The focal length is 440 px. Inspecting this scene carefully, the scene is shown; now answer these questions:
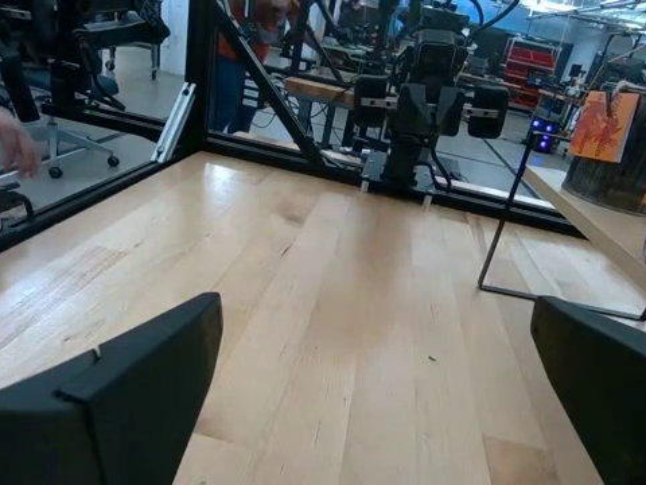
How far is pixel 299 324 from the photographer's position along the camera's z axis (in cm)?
37.9

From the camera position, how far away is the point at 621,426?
0.249ft

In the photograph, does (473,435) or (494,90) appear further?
(494,90)

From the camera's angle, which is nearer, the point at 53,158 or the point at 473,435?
the point at 473,435

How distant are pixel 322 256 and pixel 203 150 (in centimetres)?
38.7

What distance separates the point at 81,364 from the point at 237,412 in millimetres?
230

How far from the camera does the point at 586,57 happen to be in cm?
320.0

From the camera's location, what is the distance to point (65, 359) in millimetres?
297

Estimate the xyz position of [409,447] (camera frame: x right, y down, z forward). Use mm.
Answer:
(56, 133, 279)

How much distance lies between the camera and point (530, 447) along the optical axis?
0.30 meters

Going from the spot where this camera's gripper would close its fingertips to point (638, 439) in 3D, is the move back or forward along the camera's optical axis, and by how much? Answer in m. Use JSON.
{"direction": "back", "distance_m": 0.036}

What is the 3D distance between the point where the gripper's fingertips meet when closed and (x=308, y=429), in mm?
201

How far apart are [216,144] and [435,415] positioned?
0.61 metres

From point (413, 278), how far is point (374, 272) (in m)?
0.05

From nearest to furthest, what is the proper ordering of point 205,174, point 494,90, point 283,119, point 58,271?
point 58,271 < point 494,90 < point 205,174 < point 283,119

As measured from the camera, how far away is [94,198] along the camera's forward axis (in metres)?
0.53

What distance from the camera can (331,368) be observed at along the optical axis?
335 mm

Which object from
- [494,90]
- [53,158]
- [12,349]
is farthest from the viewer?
[53,158]

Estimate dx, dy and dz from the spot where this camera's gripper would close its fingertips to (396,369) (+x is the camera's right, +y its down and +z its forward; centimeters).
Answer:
(4.4, 8.3, 23.7)

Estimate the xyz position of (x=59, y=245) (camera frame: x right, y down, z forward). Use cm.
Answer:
(-24.9, 0.3, 42.3)

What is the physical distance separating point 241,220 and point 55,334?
261 mm

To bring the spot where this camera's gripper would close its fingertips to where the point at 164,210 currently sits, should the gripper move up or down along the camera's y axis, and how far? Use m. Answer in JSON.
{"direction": "up", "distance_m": 0.056}

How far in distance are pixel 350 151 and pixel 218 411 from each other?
0.64 metres

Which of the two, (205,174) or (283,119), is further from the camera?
(283,119)

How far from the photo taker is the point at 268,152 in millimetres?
764

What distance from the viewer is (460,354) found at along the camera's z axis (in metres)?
0.38

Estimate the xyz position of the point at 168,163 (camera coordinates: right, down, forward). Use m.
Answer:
(-0.243, -0.124, 0.701)
